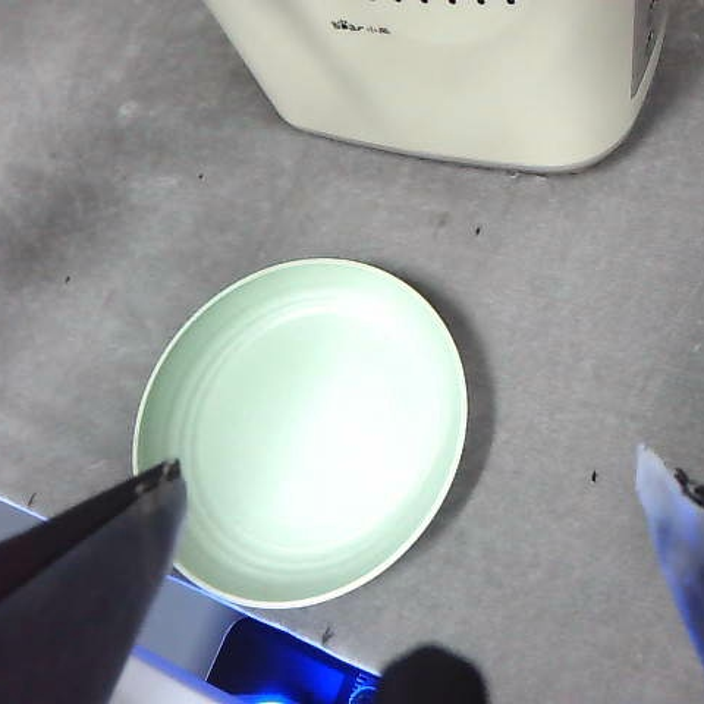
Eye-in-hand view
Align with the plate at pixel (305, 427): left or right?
Left

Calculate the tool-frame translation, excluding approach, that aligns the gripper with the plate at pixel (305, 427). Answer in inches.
Left 3 inches, down 4 inches

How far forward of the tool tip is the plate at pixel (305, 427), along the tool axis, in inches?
About 9 inches

